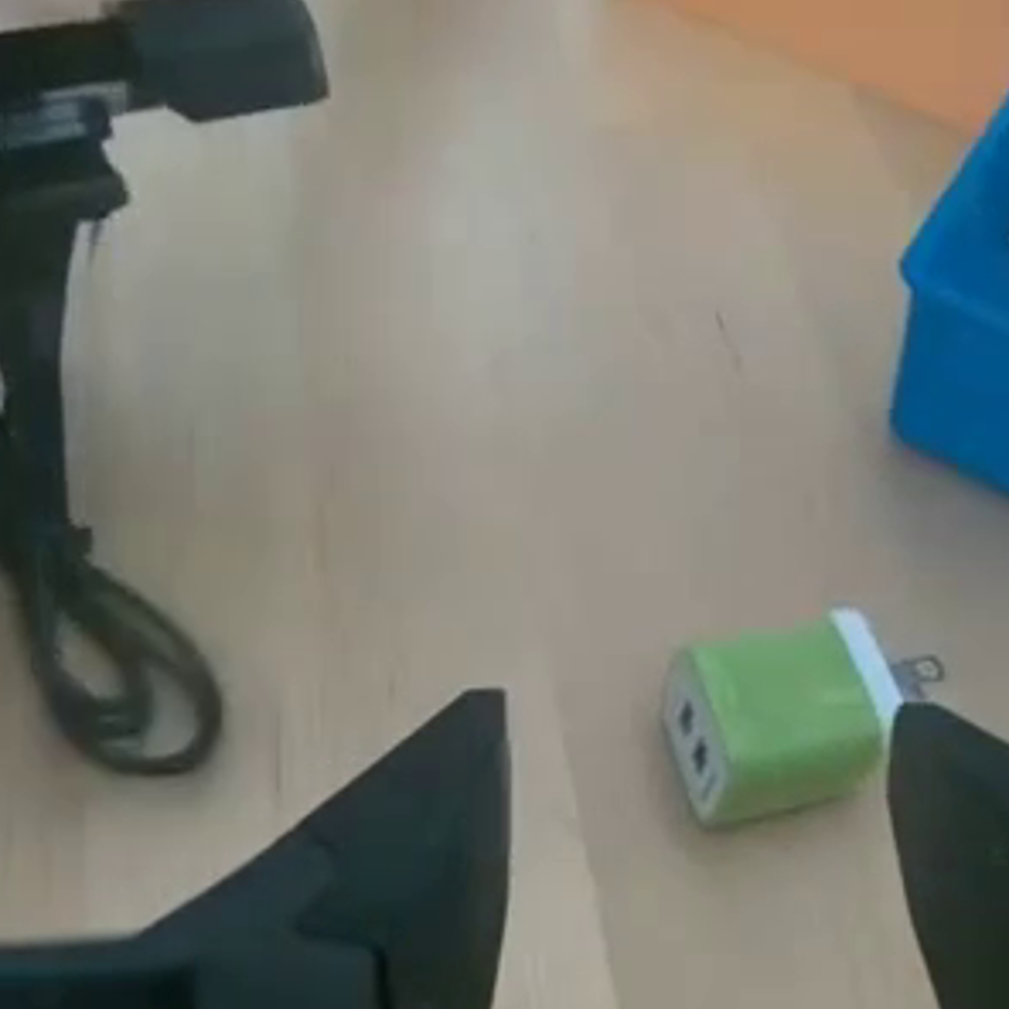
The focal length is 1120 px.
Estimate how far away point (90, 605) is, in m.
0.231
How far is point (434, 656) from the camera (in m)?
0.242
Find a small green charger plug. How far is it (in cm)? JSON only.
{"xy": [775, 720], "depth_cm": 21.0}
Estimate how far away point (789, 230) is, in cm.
33.6
